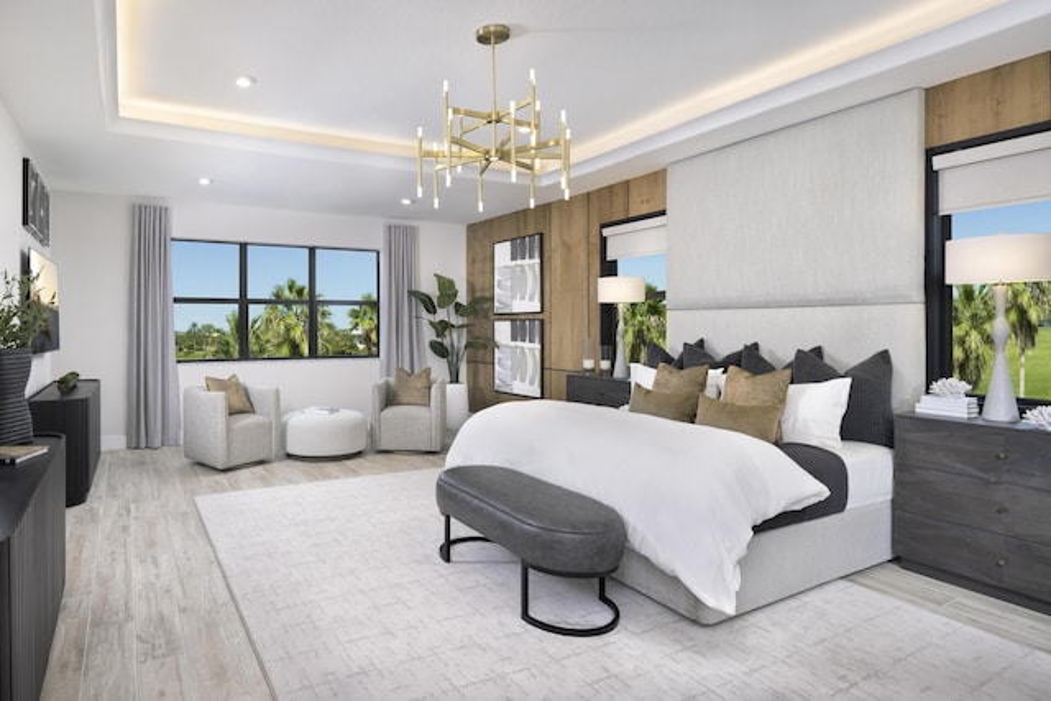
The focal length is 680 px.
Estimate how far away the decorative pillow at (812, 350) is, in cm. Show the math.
Edges: (784, 365), (824, 357)
Actual size ≈ 24.7 cm
Apparent size = sqrt((824 - 784)^2 + (365 - 357)^2) = 41 px
Depth = focal length * actual size / apparent size = 680 * 24.7 / 41 = 409.7 cm
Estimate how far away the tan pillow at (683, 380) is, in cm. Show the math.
Edges: (654, 377), (706, 380)
Actual size ≈ 33.9 cm
Apparent size = sqrt((706 - 654)^2 + (380 - 377)^2) = 52 px
Depth = focal length * actual size / apparent size = 680 * 33.9 / 52 = 443.3 cm
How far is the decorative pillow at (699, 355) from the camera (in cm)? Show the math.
Edges: (677, 362), (716, 362)
Actual size ≈ 27.5 cm
Apparent size = 716 - 677 = 39 px
Depth = focal length * actual size / apparent size = 680 * 27.5 / 39 = 479.5 cm
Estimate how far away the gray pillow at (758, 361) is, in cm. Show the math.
Edges: (740, 368), (776, 368)
Actual size ≈ 22.1 cm
Apparent size = 776 - 740 = 36 px
Depth = focal length * actual size / apparent size = 680 * 22.1 / 36 = 417.4 cm
